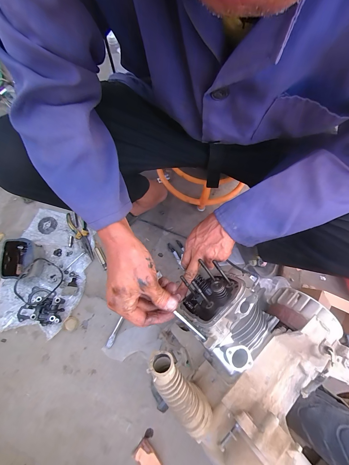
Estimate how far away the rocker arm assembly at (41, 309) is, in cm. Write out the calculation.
Edges: (19, 309), (64, 309)
Actual span ≈ 13.4 cm
Span in the image = 64 - 19 = 45 px
Focal length ≈ 210 px
Distance from the camera = focal length * actual span / span in the image = 210 * 13.4 / 45 = 62.5 cm
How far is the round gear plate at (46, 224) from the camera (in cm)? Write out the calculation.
Edges: (37, 225), (57, 225)
Actual span ≈ 6.9 cm
Span in the image = 57 - 37 = 20 px
Distance from the camera = focal length * actual span / span in the image = 210 * 6.9 / 20 = 72.5 cm
